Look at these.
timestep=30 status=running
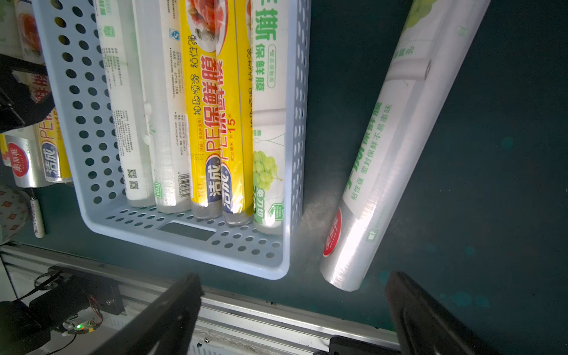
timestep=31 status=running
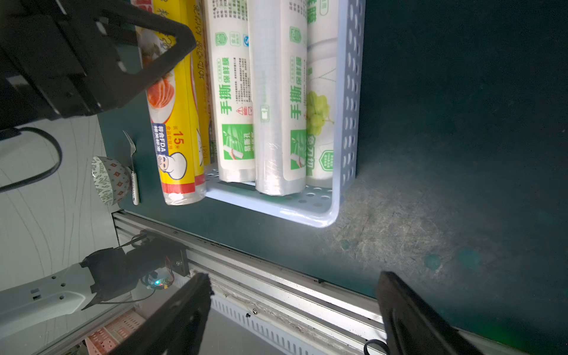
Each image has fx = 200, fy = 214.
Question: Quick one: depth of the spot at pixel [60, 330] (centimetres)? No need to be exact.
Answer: 56

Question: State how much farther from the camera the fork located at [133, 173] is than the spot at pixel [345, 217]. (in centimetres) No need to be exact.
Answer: 26

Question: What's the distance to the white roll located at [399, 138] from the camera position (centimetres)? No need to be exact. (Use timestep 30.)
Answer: 16

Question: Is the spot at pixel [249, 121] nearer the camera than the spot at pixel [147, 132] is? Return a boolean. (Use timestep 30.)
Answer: true

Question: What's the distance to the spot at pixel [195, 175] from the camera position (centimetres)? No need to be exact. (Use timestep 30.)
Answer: 22

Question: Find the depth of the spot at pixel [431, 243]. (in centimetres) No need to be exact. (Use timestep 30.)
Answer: 21

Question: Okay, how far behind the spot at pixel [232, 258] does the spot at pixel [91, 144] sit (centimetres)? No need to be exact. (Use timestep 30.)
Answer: 4

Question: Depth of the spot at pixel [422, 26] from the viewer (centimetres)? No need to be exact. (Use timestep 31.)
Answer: 17

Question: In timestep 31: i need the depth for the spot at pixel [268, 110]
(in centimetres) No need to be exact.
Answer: 16

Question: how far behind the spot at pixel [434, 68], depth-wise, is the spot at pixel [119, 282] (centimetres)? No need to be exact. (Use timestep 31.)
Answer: 21

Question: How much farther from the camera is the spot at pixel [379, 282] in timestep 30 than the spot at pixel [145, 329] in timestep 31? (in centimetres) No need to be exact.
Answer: 18

